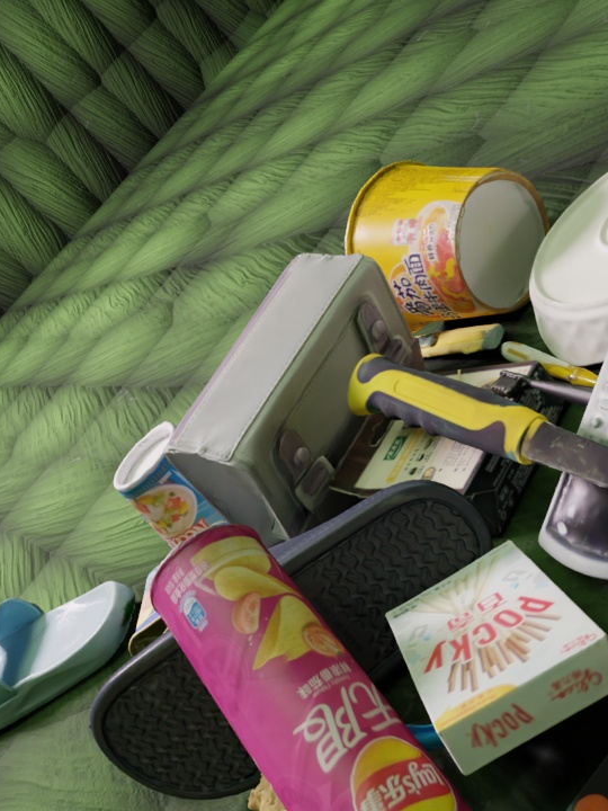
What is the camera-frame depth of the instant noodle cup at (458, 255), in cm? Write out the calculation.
Edges: (345, 229), (547, 229)
True size across the line of sight ≈ 16.0 cm
Apparent size = 547 - 345 = 202 px
Focal length ≈ 1030 px
Depth = focal length * true size / apparent size = 1030 * 16.0 / 202 = 81.6 cm
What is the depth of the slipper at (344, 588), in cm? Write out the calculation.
Edges: (126, 773), (472, 503)
True size across the line of sight ≈ 26.9 cm
Apparent size = sqrt((472 - 126)^2 + (773 - 503)^2) = 439 px
Depth = focal length * true size / apparent size = 1030 * 26.9 / 439 = 63.1 cm
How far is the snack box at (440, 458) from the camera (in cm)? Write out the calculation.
Edges: (332, 487), (566, 404)
True size across the line of sight ≈ 16.6 cm
Apparent size = sqrt((566 - 332)^2 + (487 - 404)^2) = 248 px
Depth = focal length * true size / apparent size = 1030 * 16.6 / 248 = 68.9 cm
